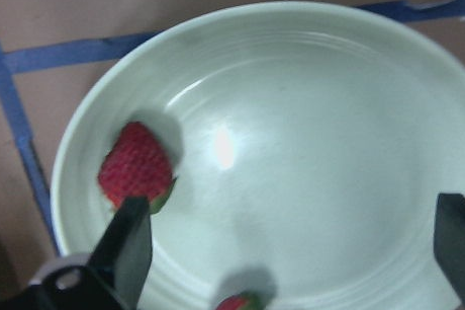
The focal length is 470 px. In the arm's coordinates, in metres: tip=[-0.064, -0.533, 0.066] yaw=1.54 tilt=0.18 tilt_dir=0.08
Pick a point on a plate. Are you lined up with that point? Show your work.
Plate: at (315, 124)
Where the gripper would land: (284, 133)
Error right in the image ≈ 0.013 m
Error up in the image ≈ 0.004 m
Image right, in the arm's axes = (cos(yaw), sin(yaw)) = (cos(1.54), sin(1.54)) = (0.031, 1.000)
Image up, in the arm's axes = (-sin(yaw), cos(yaw)) = (-1.000, 0.031)
Move = error right * image right + error up * image up = 0.013 * (0.031, 1.000) + 0.004 * (-1.000, 0.031) = (-0.004, 0.013) m
New position = tip + move = (-0.064, -0.533) + (-0.004, 0.013) = (-0.068, -0.520) m
Length of the move = sqrt((-0.004)^2 + 0.013^2) = 0.014 m
Lined up (within 0.02 m)? 0.014 < 0.02, so yes
